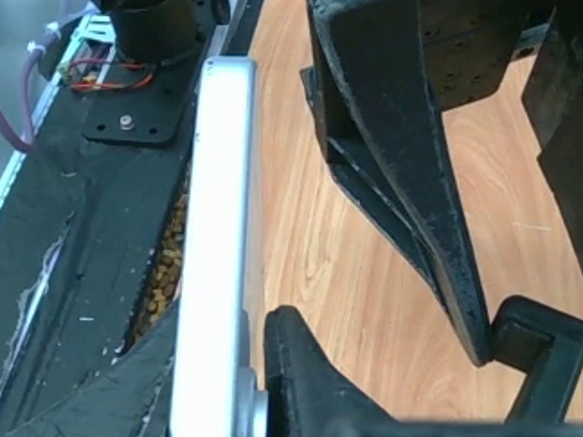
<question>What's the z-distance of the spot at (511, 279) from the camera? Report lengths in centimeters.</question>
<answer>46.1</answer>
<question>Depth to the spot at (549, 62), please. Report lengths in centimeters.</question>
<answer>21.1</answer>
<question>Would you say the phone at (216, 245) or the spot at (324, 286) is farther from the camera?</question>
<answer>spot at (324, 286)</answer>
<question>i need the depth for the spot at (76, 18)
Report lengths in centimeters.</question>
<answer>64.6</answer>
